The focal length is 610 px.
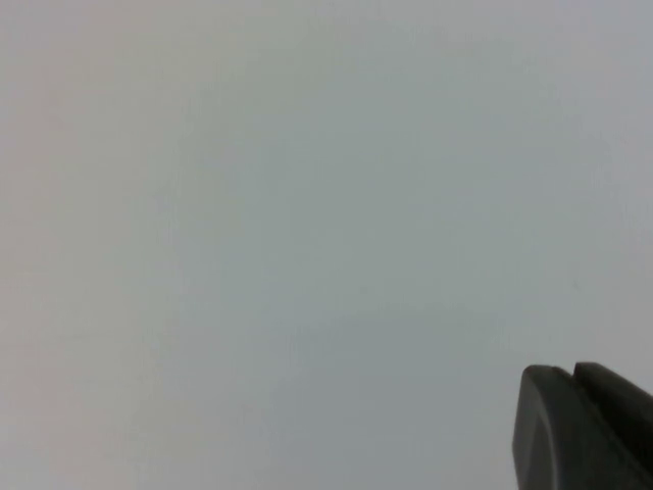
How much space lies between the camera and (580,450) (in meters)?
0.082

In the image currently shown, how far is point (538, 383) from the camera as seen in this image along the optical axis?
0.103 m

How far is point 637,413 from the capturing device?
92 millimetres

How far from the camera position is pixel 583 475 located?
77 millimetres

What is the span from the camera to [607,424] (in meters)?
0.090

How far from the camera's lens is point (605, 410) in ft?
0.309
